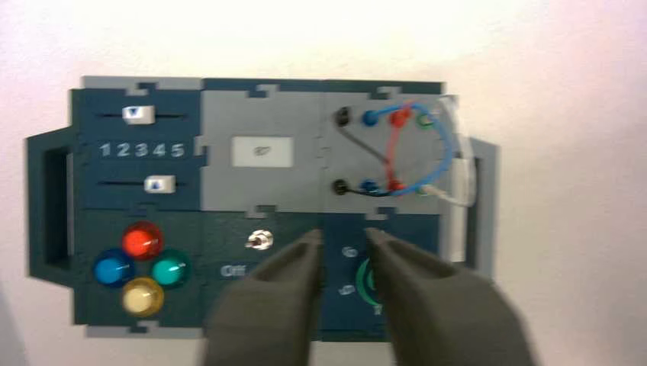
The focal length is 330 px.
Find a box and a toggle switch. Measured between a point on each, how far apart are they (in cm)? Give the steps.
Box: pixel (260, 114), depth ≈ 24.8 cm
Toggle switch: pixel (260, 241), depth ≈ 25.3 cm
Gap in the image plane ≈ 9.6 cm
Depth gap = 25.3 - 24.8 = 0.5 cm
Total distance = √(gap in the image plane² + depth gap²) = √(9.6² + 0.5²) = 9.6 cm
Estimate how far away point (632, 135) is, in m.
0.361
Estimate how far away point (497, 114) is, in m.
0.358
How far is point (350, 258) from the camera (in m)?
0.254
